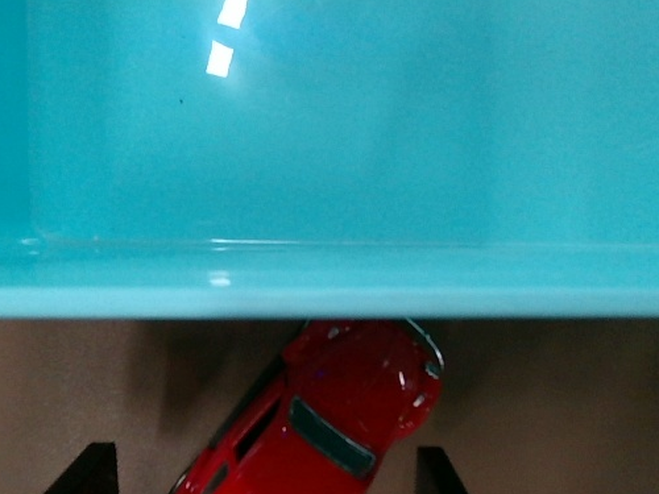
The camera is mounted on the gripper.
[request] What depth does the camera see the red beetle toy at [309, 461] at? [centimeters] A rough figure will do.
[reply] Approx. 15 centimeters.
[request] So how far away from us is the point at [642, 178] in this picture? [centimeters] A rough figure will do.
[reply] Approx. 18 centimeters.
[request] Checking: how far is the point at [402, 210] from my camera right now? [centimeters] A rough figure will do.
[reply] Approx. 18 centimeters.
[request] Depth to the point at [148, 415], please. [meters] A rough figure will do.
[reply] Approx. 0.17 meters.
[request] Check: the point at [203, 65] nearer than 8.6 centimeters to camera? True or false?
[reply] False.
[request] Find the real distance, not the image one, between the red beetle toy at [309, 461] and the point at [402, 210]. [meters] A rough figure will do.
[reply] Approx. 0.09 meters.
